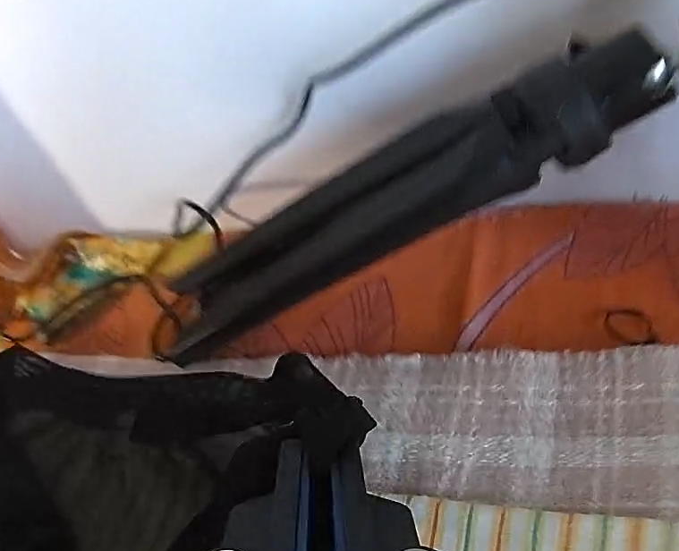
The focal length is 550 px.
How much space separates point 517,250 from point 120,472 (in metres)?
0.176

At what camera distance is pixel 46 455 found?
20.4 cm

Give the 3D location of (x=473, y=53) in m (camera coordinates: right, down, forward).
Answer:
(0.047, -0.077, 0.176)

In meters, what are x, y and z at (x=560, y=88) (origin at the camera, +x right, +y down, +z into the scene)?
(0.060, -0.052, 0.136)

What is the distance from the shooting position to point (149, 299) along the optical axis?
264mm

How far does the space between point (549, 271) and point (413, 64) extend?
91mm

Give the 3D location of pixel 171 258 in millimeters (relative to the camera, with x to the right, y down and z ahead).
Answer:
(-88, -9, 279)

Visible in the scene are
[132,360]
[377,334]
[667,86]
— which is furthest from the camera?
[132,360]

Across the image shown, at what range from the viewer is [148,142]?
24.6 cm

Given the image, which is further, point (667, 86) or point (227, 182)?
point (227, 182)

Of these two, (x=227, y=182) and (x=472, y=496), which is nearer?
(x=472, y=496)

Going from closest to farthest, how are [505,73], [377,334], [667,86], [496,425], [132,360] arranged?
[667,86]
[496,425]
[505,73]
[377,334]
[132,360]

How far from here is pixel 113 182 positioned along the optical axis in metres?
0.271

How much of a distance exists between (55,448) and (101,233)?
0.143m

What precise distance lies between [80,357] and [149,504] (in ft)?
0.351

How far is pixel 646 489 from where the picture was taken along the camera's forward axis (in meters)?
0.126

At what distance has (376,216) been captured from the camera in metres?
0.169

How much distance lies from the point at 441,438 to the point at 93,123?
21.2 cm

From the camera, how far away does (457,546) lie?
0.442 feet

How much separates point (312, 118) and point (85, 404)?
0.157m

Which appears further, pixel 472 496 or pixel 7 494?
pixel 7 494

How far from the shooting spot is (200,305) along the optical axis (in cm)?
22.1

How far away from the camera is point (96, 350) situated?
0.825 feet
